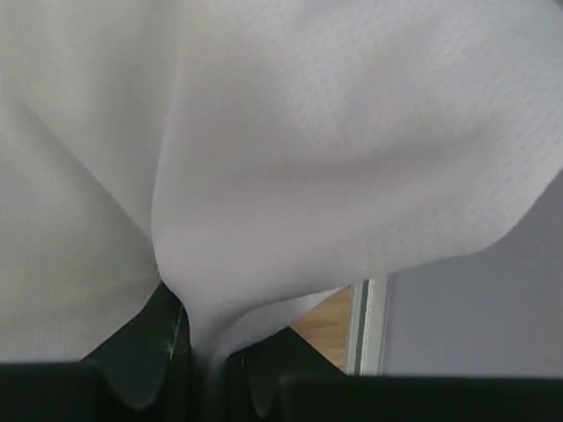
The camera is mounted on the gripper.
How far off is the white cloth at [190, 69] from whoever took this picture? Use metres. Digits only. 0.117
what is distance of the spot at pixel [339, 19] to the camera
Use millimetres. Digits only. 104
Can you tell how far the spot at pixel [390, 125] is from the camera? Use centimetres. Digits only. 10.1
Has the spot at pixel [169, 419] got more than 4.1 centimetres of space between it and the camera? yes
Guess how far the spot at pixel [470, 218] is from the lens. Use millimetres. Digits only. 94
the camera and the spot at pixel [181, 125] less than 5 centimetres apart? no
